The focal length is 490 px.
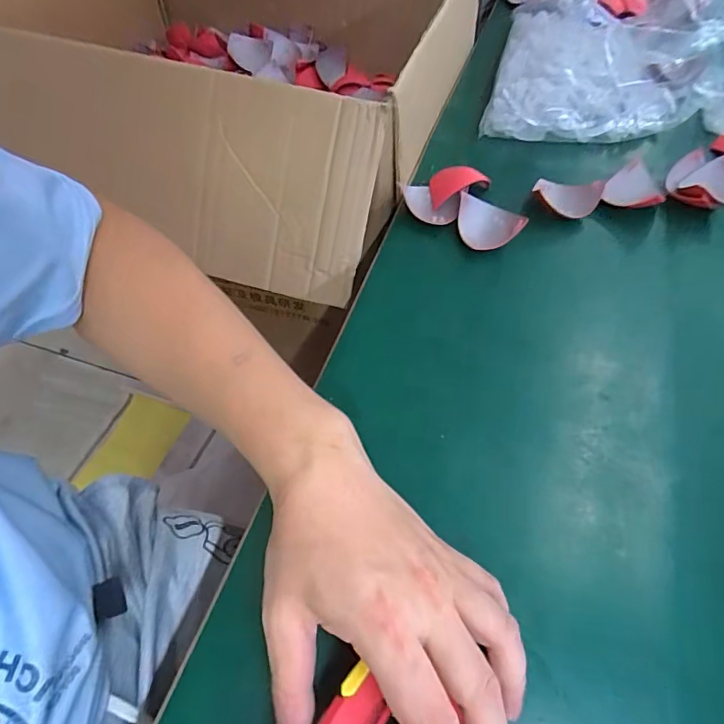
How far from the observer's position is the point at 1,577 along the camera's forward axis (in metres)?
0.277

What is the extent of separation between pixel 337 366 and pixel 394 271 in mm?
111

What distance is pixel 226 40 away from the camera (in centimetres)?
71.1

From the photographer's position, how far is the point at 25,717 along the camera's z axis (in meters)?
0.248

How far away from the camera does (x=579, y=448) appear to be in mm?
330

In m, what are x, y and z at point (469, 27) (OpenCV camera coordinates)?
(0.147, -0.458, 0.673)

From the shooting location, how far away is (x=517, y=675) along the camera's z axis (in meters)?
0.237

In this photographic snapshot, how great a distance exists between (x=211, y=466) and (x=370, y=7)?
0.832 metres

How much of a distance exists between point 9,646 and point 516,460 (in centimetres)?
31.7

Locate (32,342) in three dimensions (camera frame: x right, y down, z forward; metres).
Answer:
(-0.818, -0.049, 1.208)

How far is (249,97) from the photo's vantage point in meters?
0.435

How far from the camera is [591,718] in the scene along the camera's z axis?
0.835 feet

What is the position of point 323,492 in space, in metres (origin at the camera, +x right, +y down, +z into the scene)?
(-0.019, 0.065, 0.242)

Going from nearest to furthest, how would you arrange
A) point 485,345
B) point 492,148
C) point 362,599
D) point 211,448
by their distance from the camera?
point 362,599 < point 485,345 < point 492,148 < point 211,448

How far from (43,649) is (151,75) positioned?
45.7 centimetres

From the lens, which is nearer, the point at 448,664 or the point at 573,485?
the point at 448,664

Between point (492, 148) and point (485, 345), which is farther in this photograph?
point (492, 148)

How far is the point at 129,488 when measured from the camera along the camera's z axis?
41.6 cm

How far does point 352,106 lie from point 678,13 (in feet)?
1.332

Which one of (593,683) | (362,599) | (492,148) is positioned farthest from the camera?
(492,148)

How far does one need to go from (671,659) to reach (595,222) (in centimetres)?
34.8

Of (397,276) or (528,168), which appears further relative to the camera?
(528,168)

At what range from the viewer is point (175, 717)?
250mm
